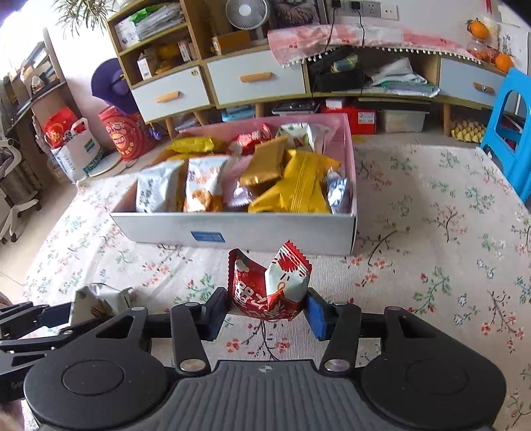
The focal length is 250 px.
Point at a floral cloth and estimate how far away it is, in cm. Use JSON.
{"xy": [443, 247], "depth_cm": 18.2}
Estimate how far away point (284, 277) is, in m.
0.125
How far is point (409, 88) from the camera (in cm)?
69.6
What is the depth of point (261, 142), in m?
0.300
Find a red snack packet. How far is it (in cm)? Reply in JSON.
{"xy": [271, 293], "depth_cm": 12.3}
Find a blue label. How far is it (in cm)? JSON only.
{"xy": [209, 237], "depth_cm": 21.7}
